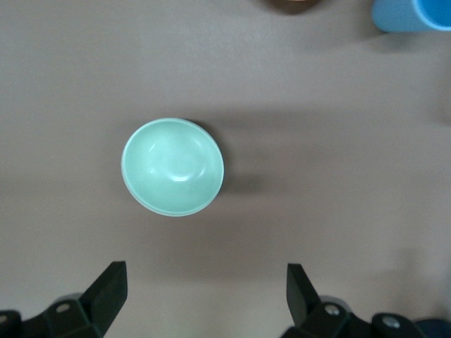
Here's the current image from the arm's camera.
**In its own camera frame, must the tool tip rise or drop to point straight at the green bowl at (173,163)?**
up

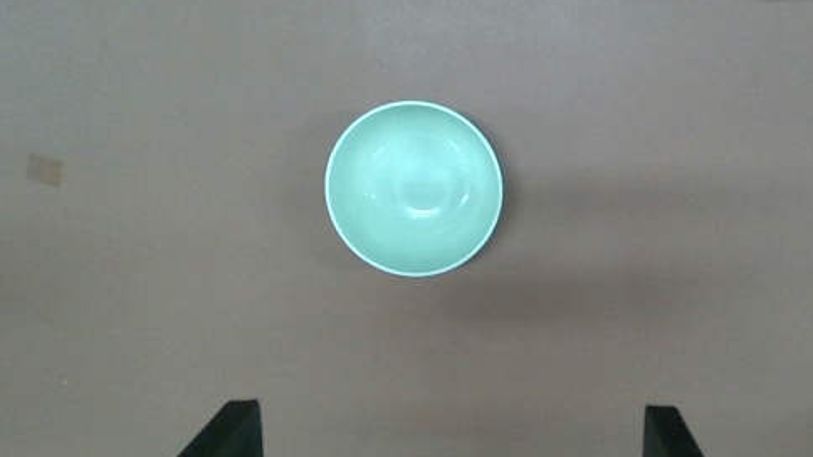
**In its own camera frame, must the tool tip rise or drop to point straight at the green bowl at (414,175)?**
up

